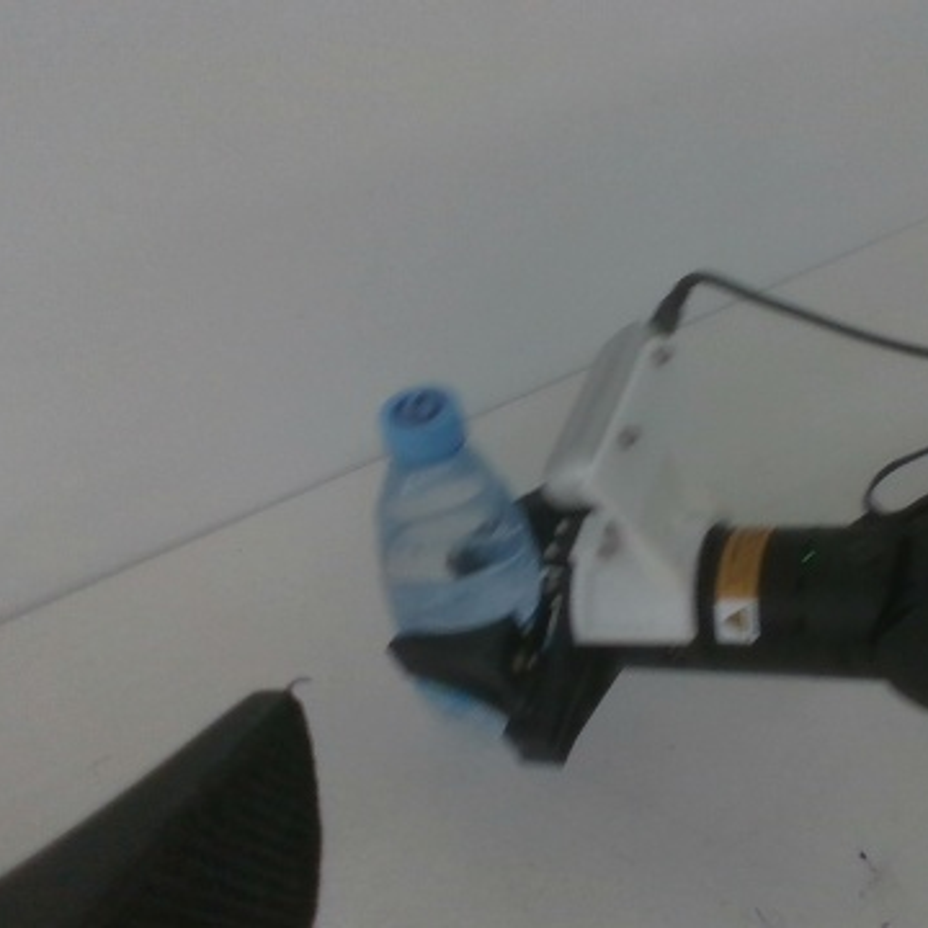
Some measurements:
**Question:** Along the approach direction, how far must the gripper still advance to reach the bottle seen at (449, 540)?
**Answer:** About 29.7cm

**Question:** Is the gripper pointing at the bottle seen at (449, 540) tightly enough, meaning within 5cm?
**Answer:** Nope

